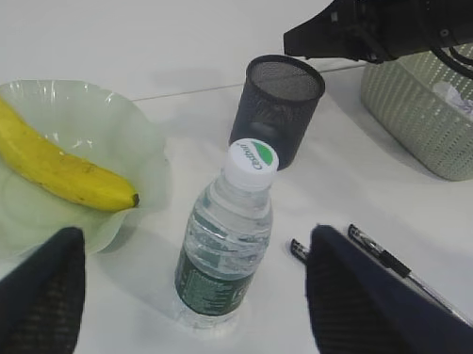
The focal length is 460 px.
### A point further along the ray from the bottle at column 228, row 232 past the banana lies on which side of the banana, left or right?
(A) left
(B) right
A

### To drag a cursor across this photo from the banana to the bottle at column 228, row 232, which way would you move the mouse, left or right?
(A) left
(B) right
B

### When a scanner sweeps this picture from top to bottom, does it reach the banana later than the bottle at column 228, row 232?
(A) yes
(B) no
B

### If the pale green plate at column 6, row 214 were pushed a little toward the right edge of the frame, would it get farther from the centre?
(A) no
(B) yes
A

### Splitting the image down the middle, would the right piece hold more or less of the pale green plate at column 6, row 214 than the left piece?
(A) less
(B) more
A

